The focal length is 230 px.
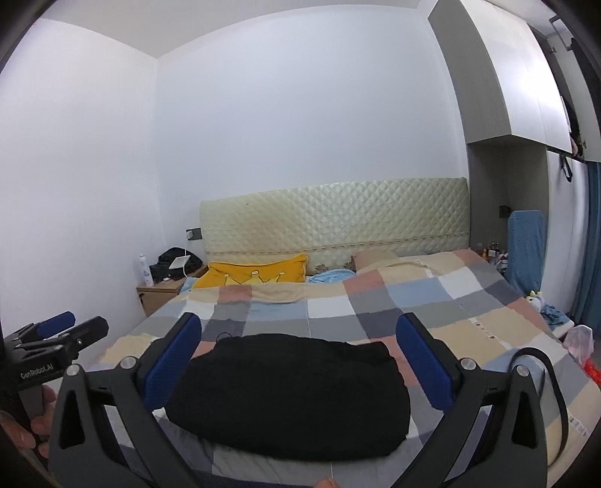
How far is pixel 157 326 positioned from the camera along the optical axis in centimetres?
87.8

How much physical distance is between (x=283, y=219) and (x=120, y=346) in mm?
1110

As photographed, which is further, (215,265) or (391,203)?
(215,265)

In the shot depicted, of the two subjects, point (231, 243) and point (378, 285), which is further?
point (231, 243)

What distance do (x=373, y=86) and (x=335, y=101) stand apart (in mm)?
283

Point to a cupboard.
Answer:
(526,94)

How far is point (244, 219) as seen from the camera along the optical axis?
1.405m

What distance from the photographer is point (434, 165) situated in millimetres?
1228

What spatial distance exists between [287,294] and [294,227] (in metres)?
0.454

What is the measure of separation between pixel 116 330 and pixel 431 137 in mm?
2386

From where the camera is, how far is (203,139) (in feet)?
4.631

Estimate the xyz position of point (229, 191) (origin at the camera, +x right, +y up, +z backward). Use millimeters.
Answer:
(-463, 377, -1480)

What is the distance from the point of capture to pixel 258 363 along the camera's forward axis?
18.00 inches

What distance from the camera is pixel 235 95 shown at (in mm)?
1296

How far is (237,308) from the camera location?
1.010 m

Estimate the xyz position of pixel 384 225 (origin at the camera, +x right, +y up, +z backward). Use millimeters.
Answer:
(498, 126, -1273)

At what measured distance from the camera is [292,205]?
1.345 metres
